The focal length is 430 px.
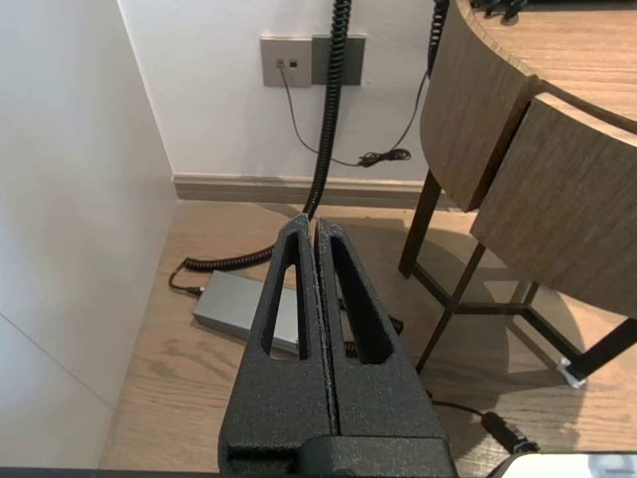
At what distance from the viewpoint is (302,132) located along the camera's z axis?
839 mm

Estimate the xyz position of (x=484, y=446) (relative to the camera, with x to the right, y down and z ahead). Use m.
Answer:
(0.260, 0.327, 0.697)

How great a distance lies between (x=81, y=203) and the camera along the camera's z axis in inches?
22.41

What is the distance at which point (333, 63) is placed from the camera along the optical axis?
0.687m

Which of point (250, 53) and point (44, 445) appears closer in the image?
point (44, 445)

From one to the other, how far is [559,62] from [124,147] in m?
0.613

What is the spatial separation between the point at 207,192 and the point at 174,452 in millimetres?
544

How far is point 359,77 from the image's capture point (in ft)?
2.438

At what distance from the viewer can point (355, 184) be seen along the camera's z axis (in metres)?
0.947

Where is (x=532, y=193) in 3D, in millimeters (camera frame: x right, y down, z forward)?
(172, -37, 365)

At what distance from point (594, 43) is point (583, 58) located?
28mm

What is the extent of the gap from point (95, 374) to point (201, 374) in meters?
0.175

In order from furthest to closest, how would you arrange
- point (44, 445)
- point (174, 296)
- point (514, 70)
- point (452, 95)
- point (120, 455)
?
point (174, 296) > point (120, 455) > point (44, 445) > point (452, 95) > point (514, 70)

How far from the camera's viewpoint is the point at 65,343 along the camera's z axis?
0.542 m

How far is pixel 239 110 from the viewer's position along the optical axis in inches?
31.60

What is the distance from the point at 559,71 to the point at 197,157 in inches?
28.19

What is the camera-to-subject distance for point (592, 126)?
0.992ft

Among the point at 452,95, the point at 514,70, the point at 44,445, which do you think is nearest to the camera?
the point at 514,70

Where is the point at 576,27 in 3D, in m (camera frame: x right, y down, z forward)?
(0.210, -0.174, 0.374)

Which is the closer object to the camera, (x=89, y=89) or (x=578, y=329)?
(x=89, y=89)

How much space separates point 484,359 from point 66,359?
0.682 meters

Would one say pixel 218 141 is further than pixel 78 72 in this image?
Yes

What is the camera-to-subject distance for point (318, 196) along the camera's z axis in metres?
0.872
